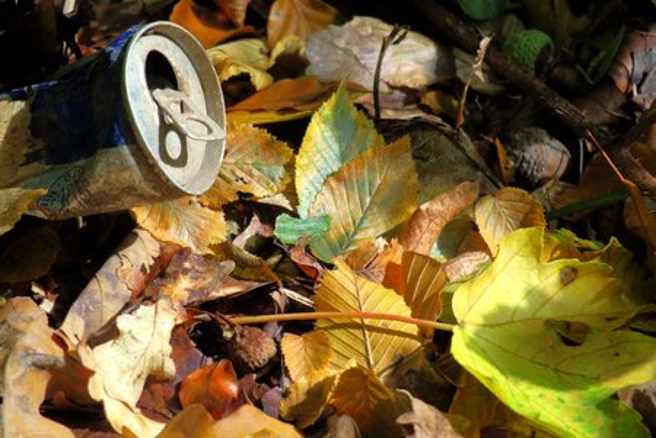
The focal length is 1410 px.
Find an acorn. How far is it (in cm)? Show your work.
Pixel: (251, 348)
Edges: (228, 346), (276, 351)
Size in the image = √((276 − 228)² + (351 − 346)²) = 48 px
Physical size ≈ 1.4 cm
Distance from the camera = focal length × physical size ÷ size in the image = 1410 × 1.4 ÷ 48 = 41.1 cm
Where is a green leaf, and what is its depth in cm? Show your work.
Pixel: (331, 145)
Edges: (299, 213), (354, 107)
Size in the image = √((354 − 299)² + (213 − 107)²) = 119 px
Physical size ≈ 4.0 cm
Distance from the camera = focal length × physical size ÷ size in the image = 1410 × 4.0 ÷ 119 = 47.4 cm
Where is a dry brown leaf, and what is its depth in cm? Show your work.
Pixel: (111, 286)
Edges: (69, 337), (150, 235)
Size in the image = √((150 − 69)² + (337 − 235)²) = 130 px
Physical size ≈ 3.9 cm
Distance from the camera = focal length × physical size ÷ size in the image = 1410 × 3.9 ÷ 130 = 42.3 cm
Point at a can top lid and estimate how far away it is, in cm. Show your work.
Pixel: (175, 105)
Edges: (153, 22), (198, 193)
Size in the image = √((198 − 153)² + (193 − 22)²) = 177 px
Physical size ≈ 5.2 cm
Distance from the camera = focal length × physical size ÷ size in the image = 1410 × 5.2 ÷ 177 = 41.4 cm
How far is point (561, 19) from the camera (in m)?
0.57
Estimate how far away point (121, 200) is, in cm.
41.2
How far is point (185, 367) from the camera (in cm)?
41.5
